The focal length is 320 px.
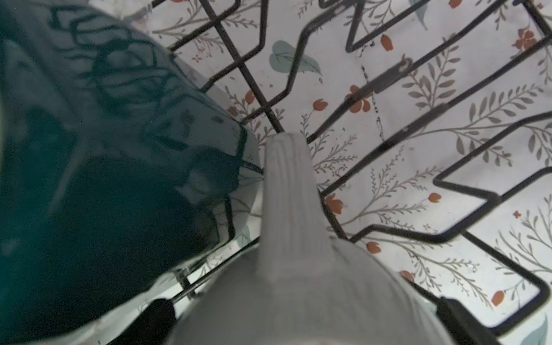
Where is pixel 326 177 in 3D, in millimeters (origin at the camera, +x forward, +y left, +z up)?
(182, -30, -2)

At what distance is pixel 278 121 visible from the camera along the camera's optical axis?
18.4 centimetres

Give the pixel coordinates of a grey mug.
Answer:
(298, 302)

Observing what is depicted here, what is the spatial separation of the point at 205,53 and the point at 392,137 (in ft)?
0.40

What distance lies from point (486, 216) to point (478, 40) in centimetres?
9.8

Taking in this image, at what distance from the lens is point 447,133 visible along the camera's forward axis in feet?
0.58

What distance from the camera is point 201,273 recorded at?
0.614ft

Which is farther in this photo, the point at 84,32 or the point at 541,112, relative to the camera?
the point at 541,112

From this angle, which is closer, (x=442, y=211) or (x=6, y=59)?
(x=6, y=59)

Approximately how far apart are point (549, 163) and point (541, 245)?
44 millimetres

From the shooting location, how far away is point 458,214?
0.573 ft

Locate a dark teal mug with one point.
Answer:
(55,166)

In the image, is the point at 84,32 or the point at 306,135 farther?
the point at 306,135

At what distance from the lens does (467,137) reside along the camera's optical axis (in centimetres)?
17.4

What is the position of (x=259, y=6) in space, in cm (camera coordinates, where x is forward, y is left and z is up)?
(18.6, 1.0, 9.5)

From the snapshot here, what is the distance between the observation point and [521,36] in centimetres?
17.2

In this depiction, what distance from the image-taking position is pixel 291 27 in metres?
0.18

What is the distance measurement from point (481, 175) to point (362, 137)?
0.07m

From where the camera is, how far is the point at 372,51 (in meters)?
0.18
